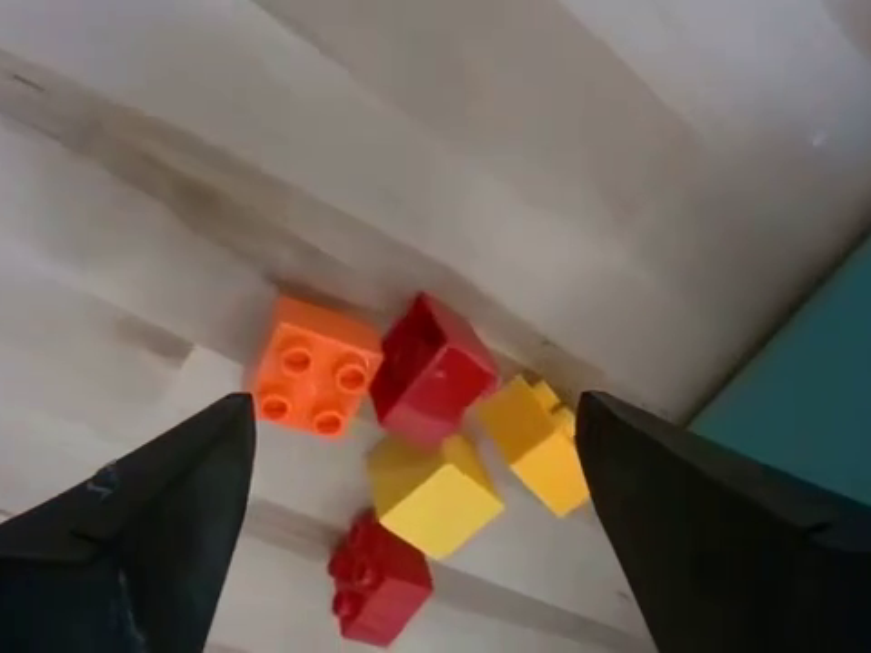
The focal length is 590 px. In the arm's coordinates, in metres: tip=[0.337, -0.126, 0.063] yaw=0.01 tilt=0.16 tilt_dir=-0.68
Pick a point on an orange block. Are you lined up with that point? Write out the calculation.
Orange block: at (318, 363)
Going straight down, the gripper lands at: (380, 273)
Error right in the image ~ -0.020 m
Error up in the image ~ -0.018 m
Image right, in the arm's axes = (cos(yaw), sin(yaw)) = (cos(0.01), sin(0.01)) = (1.000, 0.010)
Image up, in the arm's axes = (-sin(yaw), cos(yaw)) = (-0.010, 1.000)
Move = error right * image right + error up * image up = -0.020 * (1.000, 0.010) + (-0.018) * (-0.010, 1.000) = (-0.020, -0.018) m
New position = tip + move = (0.337, -0.126) + (-0.020, -0.018) = (0.317, -0.144) m
Length of the move = sqrt((-0.020)**2 + (-0.018)**2) = 0.027 m
Lined up (within 0.02 m)? 0.027 >= 0.02, so no
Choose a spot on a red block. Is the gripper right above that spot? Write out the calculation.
Red block: at (436, 374)
Going straight down, the gripper lands at: (380, 273)
Error right in the image ~ 0.012 m
Error up in the image ~ -0.018 m
Image right, in the arm's axes = (cos(yaw), sin(yaw)) = (cos(0.01), sin(0.01)) = (1.000, 0.010)
Image up, in the arm's axes = (-sin(yaw), cos(yaw)) = (-0.010, 1.000)
Move = error right * image right + error up * image up = 0.012 * (1.000, 0.010) + (-0.018) * (-0.010, 1.000) = (0.012, -0.018) m
New position = tip + move = (0.337, -0.126) + (0.012, -0.018) = (0.349, -0.144) m
Length of the move = sqrt(0.012**2 + (-0.018)**2) = 0.022 m
Lined up (within 0.02 m)? 0.022 >= 0.02, so no
